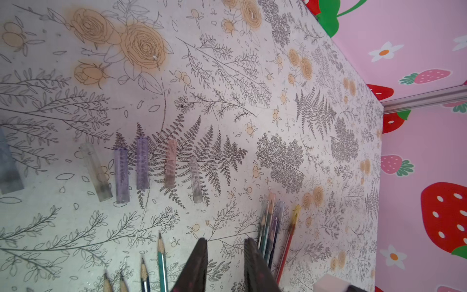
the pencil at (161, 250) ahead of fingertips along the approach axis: 4.2cm
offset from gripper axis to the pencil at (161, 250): 6.6cm left, 6.8cm down
